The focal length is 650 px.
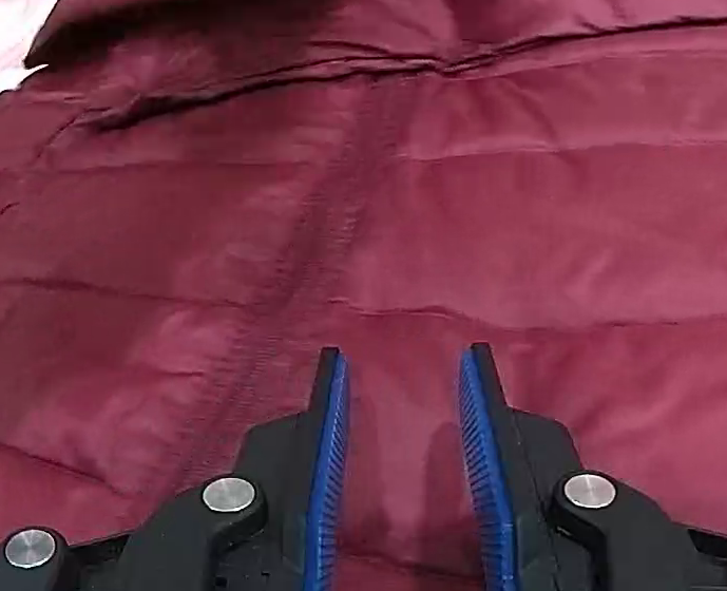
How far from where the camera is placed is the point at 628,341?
14.0 cm

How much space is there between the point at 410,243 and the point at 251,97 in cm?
12.7

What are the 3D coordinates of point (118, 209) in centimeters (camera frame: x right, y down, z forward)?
(-9.3, -3.1, 23.5)

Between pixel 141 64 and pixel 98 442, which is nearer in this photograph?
pixel 98 442

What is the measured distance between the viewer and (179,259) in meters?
0.204

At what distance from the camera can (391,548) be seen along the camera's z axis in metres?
0.119

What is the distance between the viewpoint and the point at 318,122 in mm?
245

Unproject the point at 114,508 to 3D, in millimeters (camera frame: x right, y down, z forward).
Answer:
(-56, 50, 136)

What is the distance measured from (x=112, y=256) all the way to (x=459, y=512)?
150mm

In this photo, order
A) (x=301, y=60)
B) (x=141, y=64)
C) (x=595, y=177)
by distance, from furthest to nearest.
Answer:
(x=141, y=64)
(x=301, y=60)
(x=595, y=177)

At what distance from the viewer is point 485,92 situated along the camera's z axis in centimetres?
23.0

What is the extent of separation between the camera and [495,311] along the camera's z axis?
0.156 meters

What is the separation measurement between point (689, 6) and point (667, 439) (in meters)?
0.197

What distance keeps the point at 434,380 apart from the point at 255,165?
0.124m

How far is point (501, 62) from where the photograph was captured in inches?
9.56

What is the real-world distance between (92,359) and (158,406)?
0.108 ft

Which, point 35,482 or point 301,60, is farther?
point 301,60

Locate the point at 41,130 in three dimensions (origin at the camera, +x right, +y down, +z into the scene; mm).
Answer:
(-171, -82, 308)

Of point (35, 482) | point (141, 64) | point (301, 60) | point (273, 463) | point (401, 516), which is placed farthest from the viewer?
point (141, 64)

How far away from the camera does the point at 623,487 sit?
2.98 inches

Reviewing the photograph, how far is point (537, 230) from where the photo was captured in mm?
174

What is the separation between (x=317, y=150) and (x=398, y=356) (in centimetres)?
10.6

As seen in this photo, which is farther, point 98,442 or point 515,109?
point 515,109
